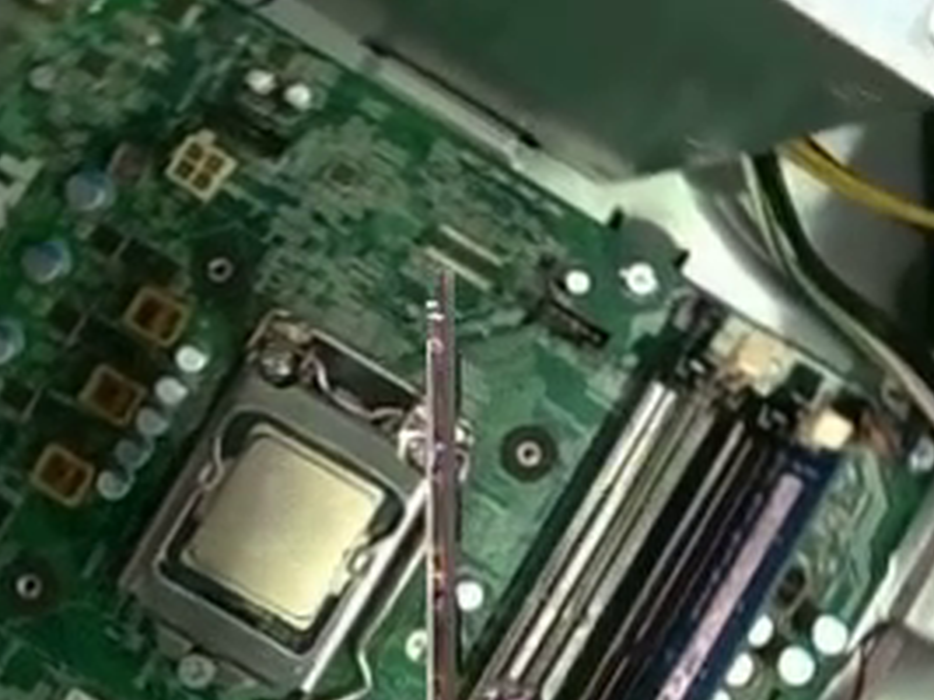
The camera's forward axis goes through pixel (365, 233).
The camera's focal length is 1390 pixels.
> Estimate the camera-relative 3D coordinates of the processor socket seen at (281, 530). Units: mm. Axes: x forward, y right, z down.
(280, -17, 60)
